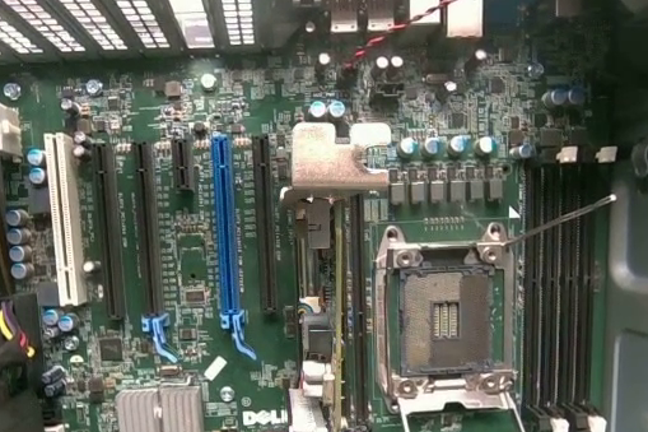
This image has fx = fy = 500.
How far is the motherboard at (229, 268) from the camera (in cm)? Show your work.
Actual span ≈ 31.7 cm
Edge pixels: (12, 269), (605, 268)
Apparent span = √((605 - 12)² + (269 - 268)²) = 593 px
Depth = focal length × actual span / apparent span = 500 × 31.7 / 593 = 26.7 cm
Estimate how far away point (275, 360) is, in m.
0.27
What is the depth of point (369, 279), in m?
0.27
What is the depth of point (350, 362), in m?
0.27
